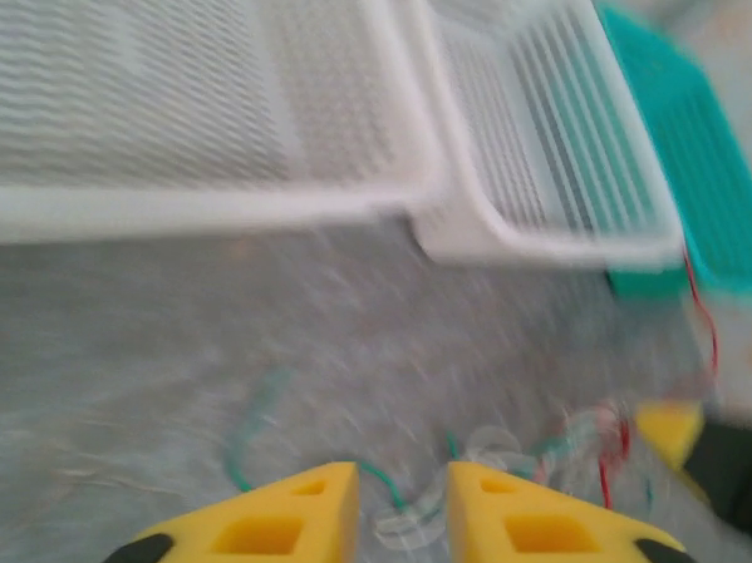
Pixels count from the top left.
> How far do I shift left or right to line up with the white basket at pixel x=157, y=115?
15.3 cm to the left
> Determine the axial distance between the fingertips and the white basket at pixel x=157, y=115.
25.2 cm
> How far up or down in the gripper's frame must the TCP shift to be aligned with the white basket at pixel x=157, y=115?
4.4 cm up
